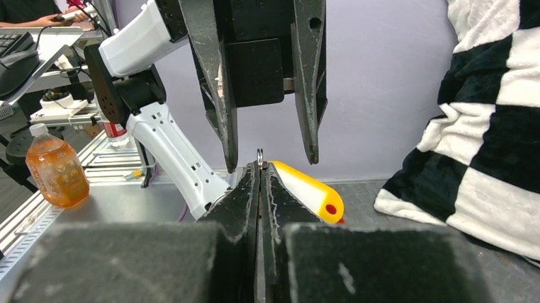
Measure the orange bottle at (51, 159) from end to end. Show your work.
Physical span ~ 20.5 cm
Edge pixels: (34, 124), (74, 205)
Apparent span = sqrt((74 - 34)**2 + (205 - 124)**2) = 90 px
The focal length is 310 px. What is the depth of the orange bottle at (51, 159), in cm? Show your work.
Distance = focal length * physical span / apparent span = 310 * 20.5 / 90 = 70.6 cm
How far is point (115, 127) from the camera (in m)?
0.952
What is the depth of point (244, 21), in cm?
20.1
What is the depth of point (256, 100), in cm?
23.1
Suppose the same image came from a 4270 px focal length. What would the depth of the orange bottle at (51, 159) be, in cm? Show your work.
Distance = focal length * physical span / apparent span = 4270 * 20.5 / 90 = 972.6 cm
